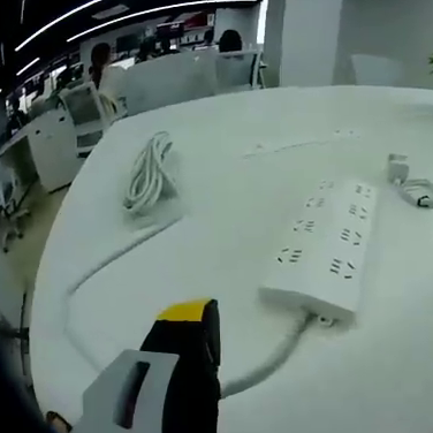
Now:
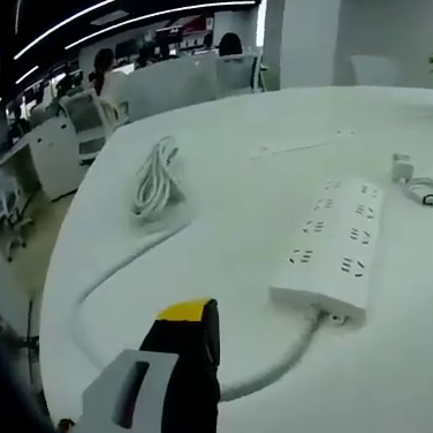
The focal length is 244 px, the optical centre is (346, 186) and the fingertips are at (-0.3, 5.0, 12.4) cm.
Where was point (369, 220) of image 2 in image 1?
[361, 220]
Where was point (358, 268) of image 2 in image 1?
[348, 270]
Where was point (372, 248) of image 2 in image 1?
[363, 249]
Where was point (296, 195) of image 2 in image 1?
[289, 193]
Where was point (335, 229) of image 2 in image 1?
[327, 229]
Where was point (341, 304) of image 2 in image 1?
[330, 306]
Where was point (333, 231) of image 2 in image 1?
[325, 231]
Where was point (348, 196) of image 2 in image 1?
[341, 196]
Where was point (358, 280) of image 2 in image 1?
[348, 282]
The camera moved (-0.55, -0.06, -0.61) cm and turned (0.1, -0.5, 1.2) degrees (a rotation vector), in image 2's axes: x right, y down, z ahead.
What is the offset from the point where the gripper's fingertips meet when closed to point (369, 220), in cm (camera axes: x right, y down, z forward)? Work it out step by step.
Same point in image 1: (361, 220)
Lens distortion: small
With the camera's turn undone = (361, 220) rotated by (-0.1, 0.5, -1.2) degrees = (364, 220)
Disparity in x = 364 − 369 = -5 px, too small to triangulate
Depth ≈ 29.0 cm
Right of the camera = (x − centre x) × depth / focal length = (369 − 346) × 29.0 / 244 = 2.7 cm
Down from the camera = (y − centre y) × depth / focal length = (220 − 186) × 29.0 / 244 = 4.0 cm
Offset = (right, down, depth) − fingertips = (2.7, 4.0, 29.0) − (-0.3, 5.0, 12.4) = (3.0, -1.0, 16.6) cm
Is that point where the fingertips would close? no
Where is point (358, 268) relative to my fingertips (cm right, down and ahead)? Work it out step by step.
Same point in image 1: (348, 270)
Lens distortion: small
With the camera's turn undone = (348, 270) rotated by (-0.1, 0.5, -1.2) degrees = (352, 270)
Disparity in x = 352 − 358 = -6 px, too small to triangulate
Depth ≈ 22.7 cm
Right of the camera ≈ 1.2 cm
Down from the camera ≈ 7.9 cm
Offset = (right, down, depth) − fingertips = (1.2, 7.9, 22.7) − (-0.3, 5.0, 12.4) = (1.5, 2.9, 10.3) cm
Is that point where the fingertips would close? no
